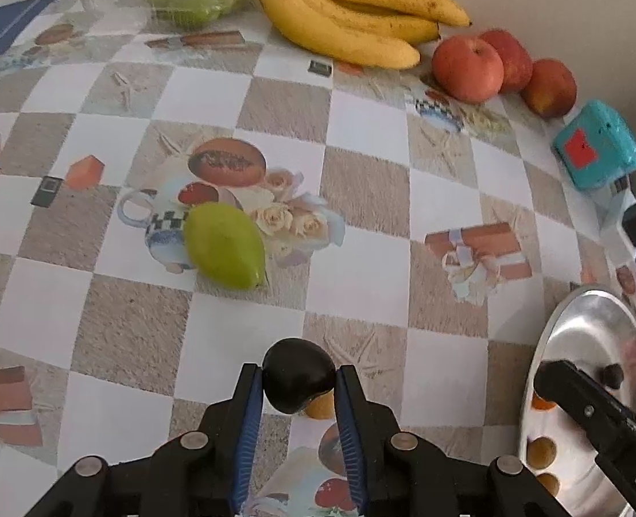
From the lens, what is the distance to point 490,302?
0.235 meters

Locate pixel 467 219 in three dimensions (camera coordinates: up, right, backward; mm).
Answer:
(31, 116, -256)

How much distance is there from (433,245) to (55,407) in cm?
26.7

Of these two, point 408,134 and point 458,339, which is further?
point 408,134

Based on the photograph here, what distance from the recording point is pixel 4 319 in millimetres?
156

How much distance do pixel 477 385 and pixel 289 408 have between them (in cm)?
15.9

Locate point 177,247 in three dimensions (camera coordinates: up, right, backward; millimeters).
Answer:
(8, -85, -201)

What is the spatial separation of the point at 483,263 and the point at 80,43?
1.389 feet

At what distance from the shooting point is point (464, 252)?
9.63 inches

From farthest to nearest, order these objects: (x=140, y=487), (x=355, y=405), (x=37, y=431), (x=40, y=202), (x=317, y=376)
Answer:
1. (x=40, y=202)
2. (x=37, y=431)
3. (x=317, y=376)
4. (x=355, y=405)
5. (x=140, y=487)

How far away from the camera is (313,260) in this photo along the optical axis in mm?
216

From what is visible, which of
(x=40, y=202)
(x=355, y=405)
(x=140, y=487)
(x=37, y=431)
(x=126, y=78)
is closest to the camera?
(x=140, y=487)

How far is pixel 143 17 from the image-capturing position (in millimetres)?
278

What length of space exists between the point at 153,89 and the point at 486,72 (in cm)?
29.4

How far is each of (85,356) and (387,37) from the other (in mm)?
348

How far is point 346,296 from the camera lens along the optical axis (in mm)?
213

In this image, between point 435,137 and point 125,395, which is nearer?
point 125,395

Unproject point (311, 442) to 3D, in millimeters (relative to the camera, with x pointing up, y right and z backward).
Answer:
(-102, -2, -177)

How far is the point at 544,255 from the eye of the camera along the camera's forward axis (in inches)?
10.45

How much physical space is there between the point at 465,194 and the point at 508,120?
14.9 centimetres

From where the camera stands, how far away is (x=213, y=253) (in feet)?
0.568

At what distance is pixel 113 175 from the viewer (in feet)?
0.680

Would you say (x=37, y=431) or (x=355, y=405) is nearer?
(x=355, y=405)
